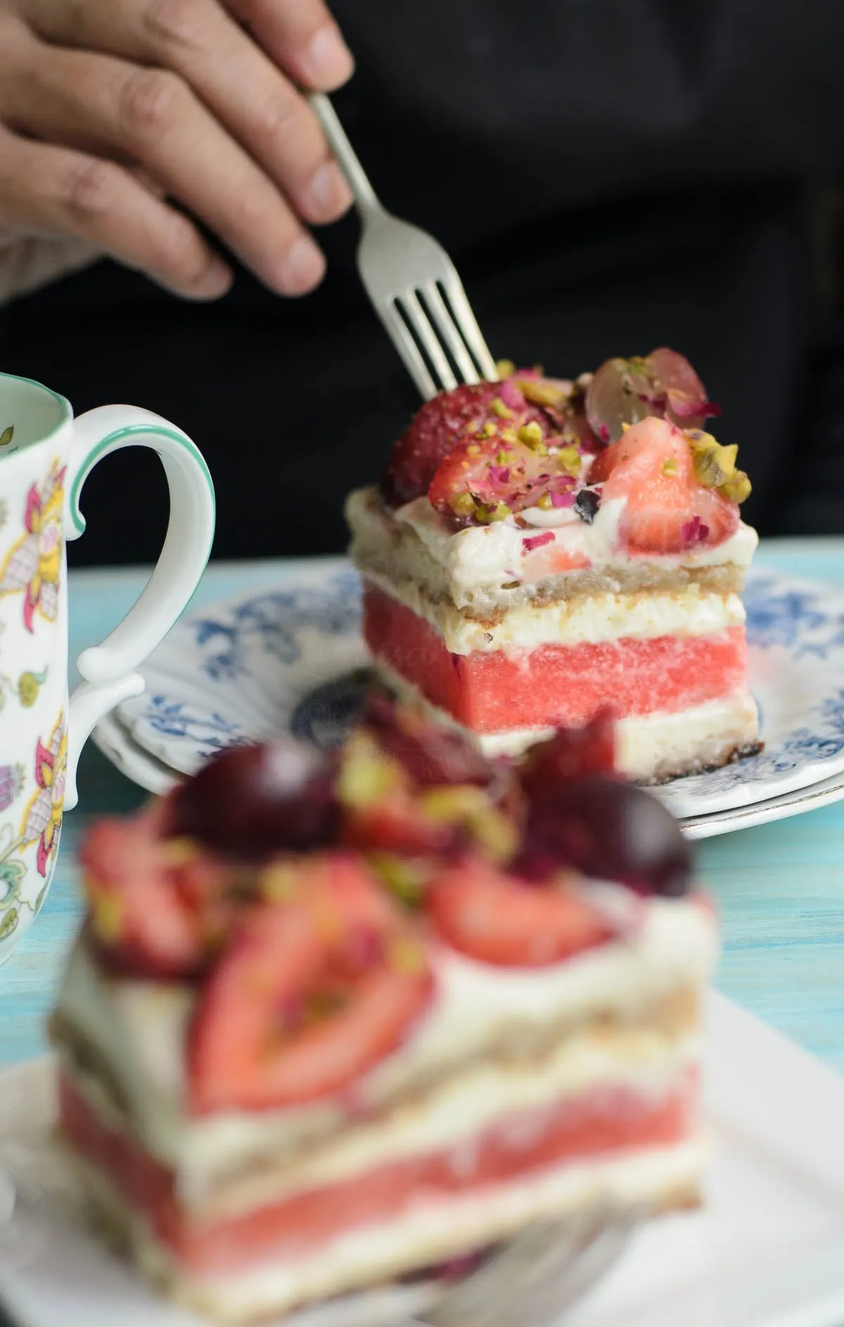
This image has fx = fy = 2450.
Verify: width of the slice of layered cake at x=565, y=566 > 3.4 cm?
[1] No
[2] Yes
2
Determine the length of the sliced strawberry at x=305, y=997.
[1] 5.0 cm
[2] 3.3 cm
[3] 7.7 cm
2
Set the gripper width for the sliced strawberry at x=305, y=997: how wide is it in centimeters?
2.2 cm
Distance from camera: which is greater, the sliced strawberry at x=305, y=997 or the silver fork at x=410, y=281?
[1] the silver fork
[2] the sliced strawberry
1
